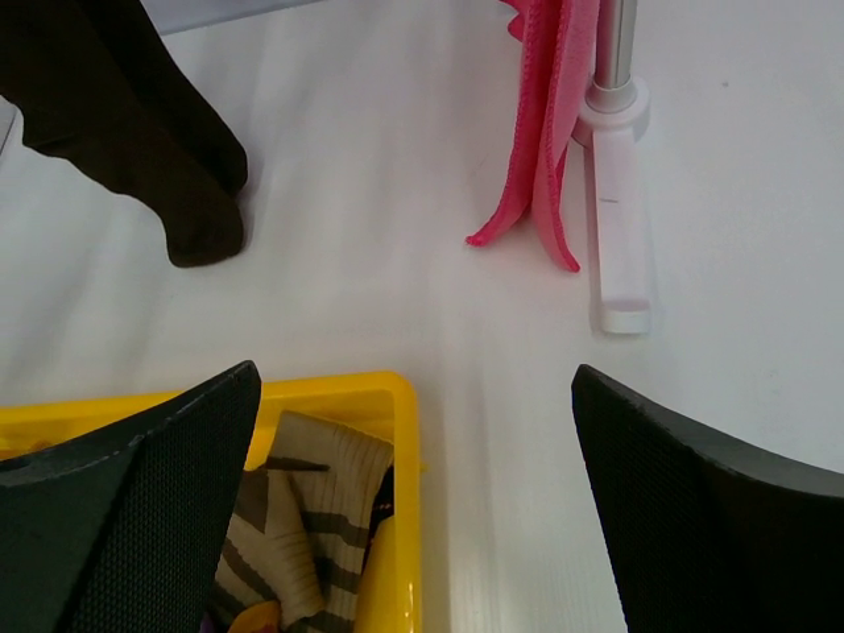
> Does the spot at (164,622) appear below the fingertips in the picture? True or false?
true
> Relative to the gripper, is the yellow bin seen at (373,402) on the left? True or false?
true
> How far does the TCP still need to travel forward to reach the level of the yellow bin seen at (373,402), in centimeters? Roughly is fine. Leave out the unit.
8
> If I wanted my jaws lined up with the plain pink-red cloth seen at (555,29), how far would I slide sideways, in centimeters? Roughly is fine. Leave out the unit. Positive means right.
6
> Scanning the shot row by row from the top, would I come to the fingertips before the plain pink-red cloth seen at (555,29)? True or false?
false
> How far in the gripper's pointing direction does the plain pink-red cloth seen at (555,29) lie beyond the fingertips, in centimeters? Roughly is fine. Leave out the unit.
14
